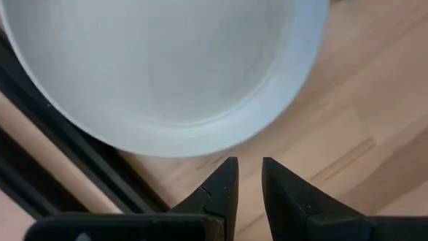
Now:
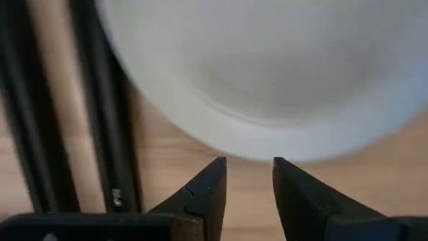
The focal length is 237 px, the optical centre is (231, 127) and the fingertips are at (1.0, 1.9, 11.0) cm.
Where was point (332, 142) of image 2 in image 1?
[284, 91]
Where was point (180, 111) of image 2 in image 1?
[166, 145]
